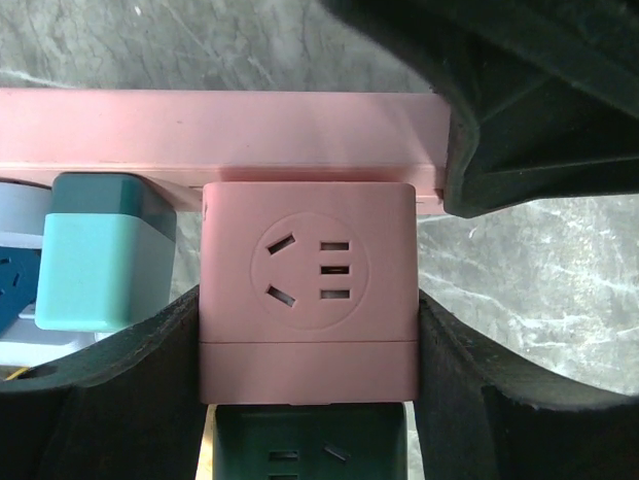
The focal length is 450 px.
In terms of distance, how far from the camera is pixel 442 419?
100mm

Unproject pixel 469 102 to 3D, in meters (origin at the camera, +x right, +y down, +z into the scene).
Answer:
(0.024, -0.021, 0.069)

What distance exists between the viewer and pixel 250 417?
0.117 meters

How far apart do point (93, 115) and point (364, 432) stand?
11.5cm

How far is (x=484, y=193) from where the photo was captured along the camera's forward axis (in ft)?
0.416

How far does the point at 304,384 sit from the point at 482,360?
0.046m

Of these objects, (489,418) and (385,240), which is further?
(385,240)

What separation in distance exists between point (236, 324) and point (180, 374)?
0.017 meters

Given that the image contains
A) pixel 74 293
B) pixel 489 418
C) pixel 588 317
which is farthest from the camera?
pixel 588 317

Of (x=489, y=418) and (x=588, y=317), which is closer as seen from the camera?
(x=489, y=418)

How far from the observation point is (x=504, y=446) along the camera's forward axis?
65mm

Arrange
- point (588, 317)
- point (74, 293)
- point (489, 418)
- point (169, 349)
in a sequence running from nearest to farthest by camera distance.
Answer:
1. point (489, 418)
2. point (169, 349)
3. point (74, 293)
4. point (588, 317)

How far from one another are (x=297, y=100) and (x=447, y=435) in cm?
9.6

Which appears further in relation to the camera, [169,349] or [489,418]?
[169,349]

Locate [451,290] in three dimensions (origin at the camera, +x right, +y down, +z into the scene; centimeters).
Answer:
(7.3, 2.8, 24.3)

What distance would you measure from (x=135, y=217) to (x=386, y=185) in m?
0.071

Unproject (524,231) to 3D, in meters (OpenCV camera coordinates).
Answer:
(0.107, -0.005, 0.227)

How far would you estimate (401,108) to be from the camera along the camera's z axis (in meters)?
0.128

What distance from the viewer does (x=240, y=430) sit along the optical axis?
118 millimetres

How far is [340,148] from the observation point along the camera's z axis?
125 mm

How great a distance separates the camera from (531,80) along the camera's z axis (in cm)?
6.6

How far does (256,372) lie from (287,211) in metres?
0.042

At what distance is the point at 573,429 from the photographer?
4.7cm
